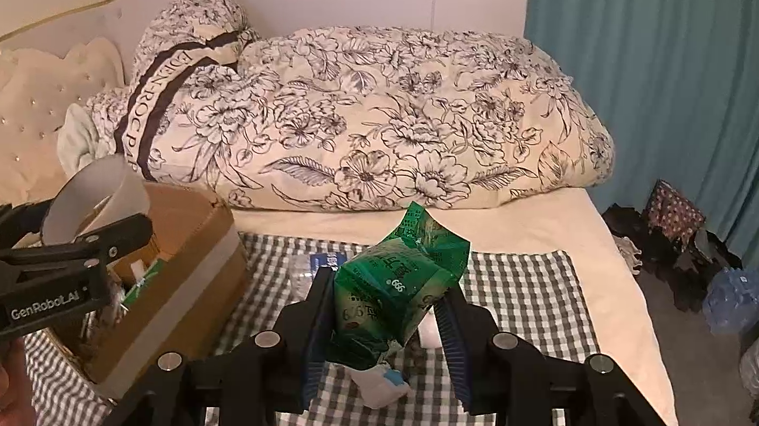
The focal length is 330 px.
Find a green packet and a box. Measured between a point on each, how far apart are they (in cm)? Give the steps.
Green packet: pixel (387, 285), depth ~ 9.8 cm
Box: pixel (181, 310), depth ~ 29.0 cm
Offset across the image ~ 23.8 cm
Depth offset = 29.0 - 9.8 = 19.2 cm
Distance = sqrt(offset across the image**2 + depth offset**2) = sqrt(23.8**2 + 19.2**2) = 30.6 cm
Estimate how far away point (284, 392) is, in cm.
6.1
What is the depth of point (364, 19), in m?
1.099
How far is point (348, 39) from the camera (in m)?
0.729
